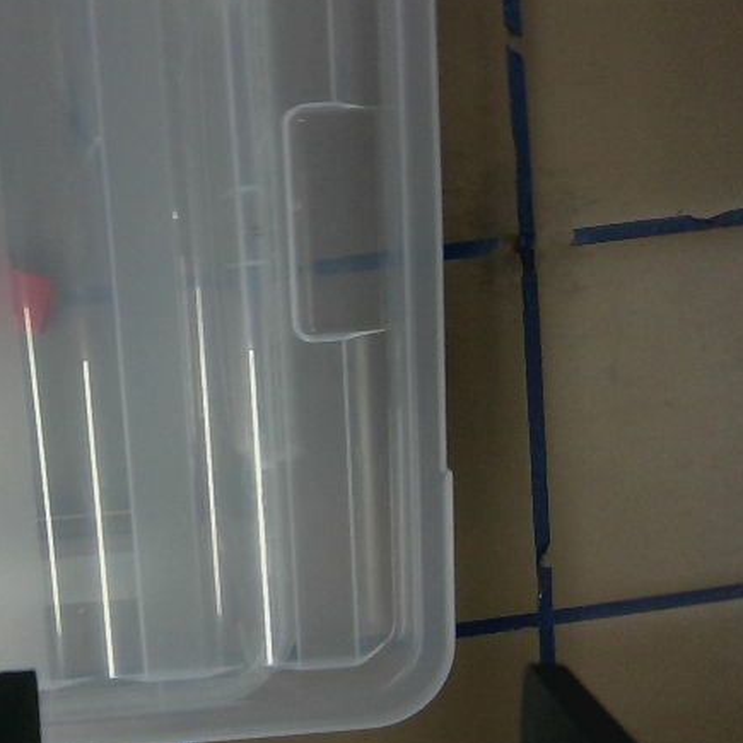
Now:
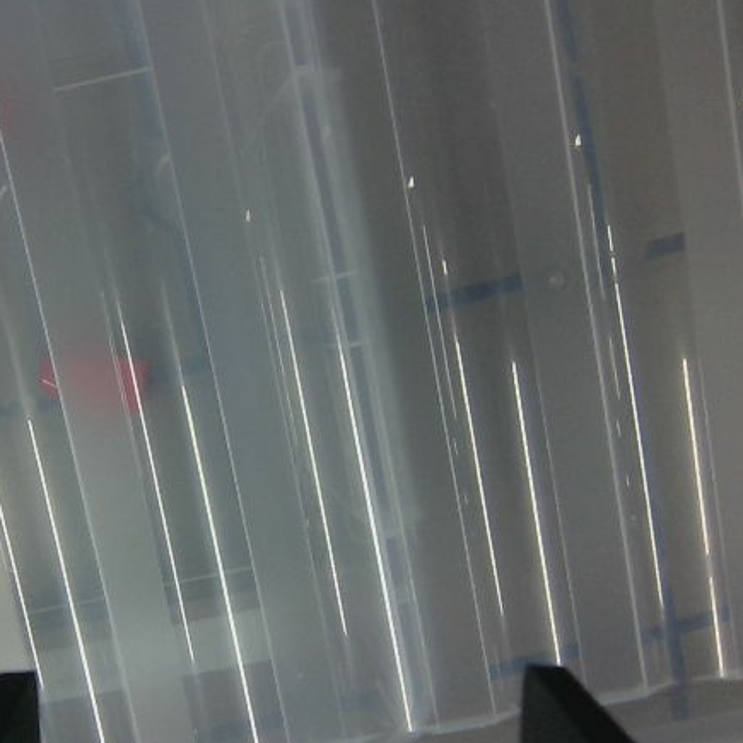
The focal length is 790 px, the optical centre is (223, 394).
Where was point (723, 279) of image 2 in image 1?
[639, 274]
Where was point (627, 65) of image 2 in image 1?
[565, 52]
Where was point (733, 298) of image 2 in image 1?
[647, 294]
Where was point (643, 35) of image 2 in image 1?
[583, 23]
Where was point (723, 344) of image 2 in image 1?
[634, 338]
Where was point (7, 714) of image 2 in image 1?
on the gripper
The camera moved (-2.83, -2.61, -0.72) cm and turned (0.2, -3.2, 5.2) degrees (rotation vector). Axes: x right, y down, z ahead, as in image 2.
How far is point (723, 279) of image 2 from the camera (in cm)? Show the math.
Match in image 1: (639, 274)
Lens distortion: small
Corrected for the turn = (639, 274) rotated by (-0.2, 3.2, -5.2) degrees = (684, 233)
Parallax in y = 233 - 279 = -46 px
Pixels from centre = 233 - 394 = -161 px
Depth = (focal length · move down - pixels from centre · move ahead) / parallax = (790 · (-2.61) - (-161) · (-0.72)) / (-46) = (-2061.9 - 115.92) / (-46) = -2177.82 / (-46) = 47.3 cm
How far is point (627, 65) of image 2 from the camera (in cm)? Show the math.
Match in image 1: (565, 52)
Lens distortion: small
Corrected for the turn = (565, 52) rotated by (-0.2, 3.2, -5.2) degrees = (585, 14)
Parallax in y = 14 - 65 = -51 px
Pixels from centre = 14 - 394 = -380 px
Depth = (focal length · move down - pixels from centre · move ahead) / parallax = (790 · (-2.61) - (-380) · (-0.72)) / (-51) = (-2061.9 - 273.6) / (-51) = -2335.5 / (-51) = 45.8 cm
